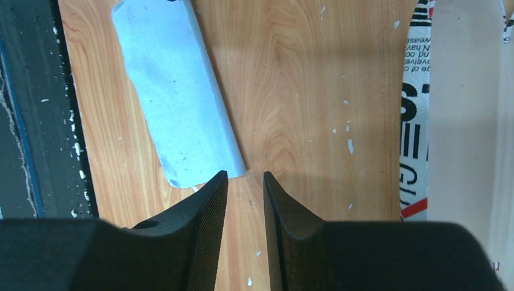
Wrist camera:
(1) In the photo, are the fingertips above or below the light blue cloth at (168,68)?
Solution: below
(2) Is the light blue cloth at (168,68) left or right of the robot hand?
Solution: left
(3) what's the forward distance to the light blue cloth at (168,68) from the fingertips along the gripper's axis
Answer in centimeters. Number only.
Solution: 7.7
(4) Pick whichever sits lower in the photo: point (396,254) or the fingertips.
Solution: point (396,254)
